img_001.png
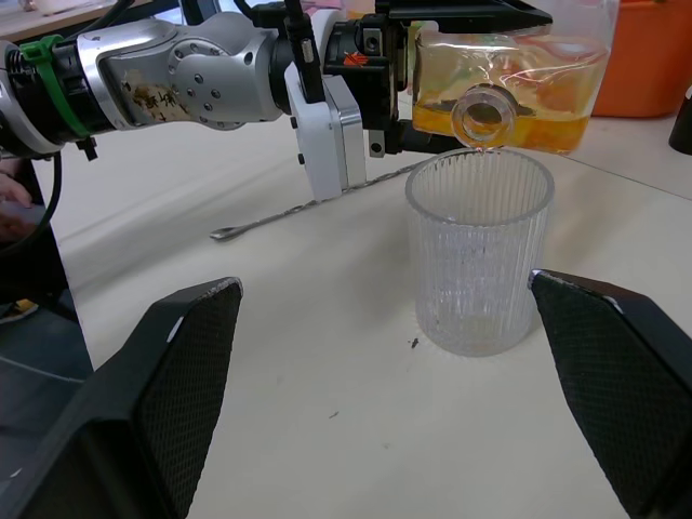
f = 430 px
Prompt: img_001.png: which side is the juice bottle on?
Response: right

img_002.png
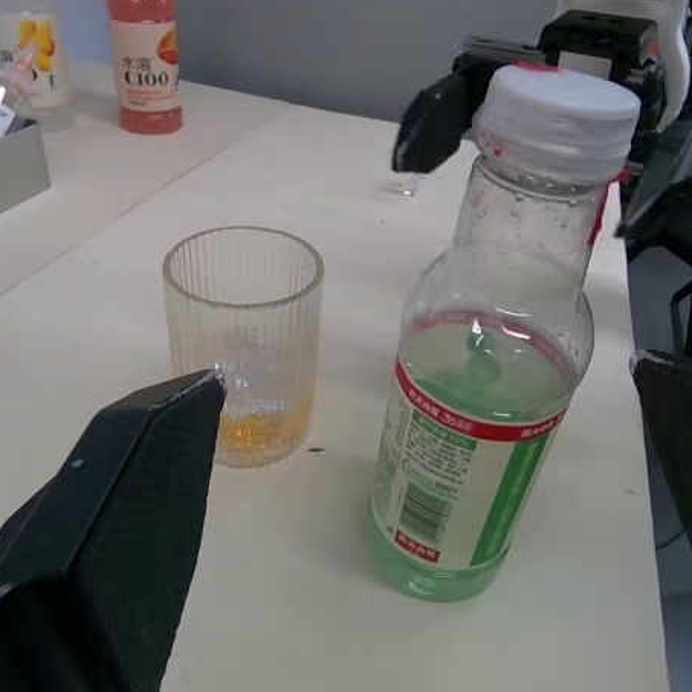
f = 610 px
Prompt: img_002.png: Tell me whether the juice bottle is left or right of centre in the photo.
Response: left

